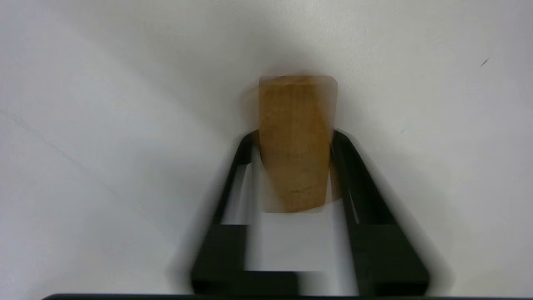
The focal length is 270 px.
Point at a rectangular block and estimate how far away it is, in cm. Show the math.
Position in the image: (295, 142)
Edge pixels: (258, 142), (330, 145)
Size in the image = √((330 - 258)² + (145 - 142)²) = 72 px
Actual size ≈ 3.5 cm
Distance = focal length · actual size / size in the image = 270 · 3.5 / 72 = 13.1 cm
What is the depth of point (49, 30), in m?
0.118
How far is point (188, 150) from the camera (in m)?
0.149
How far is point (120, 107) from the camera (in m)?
0.135
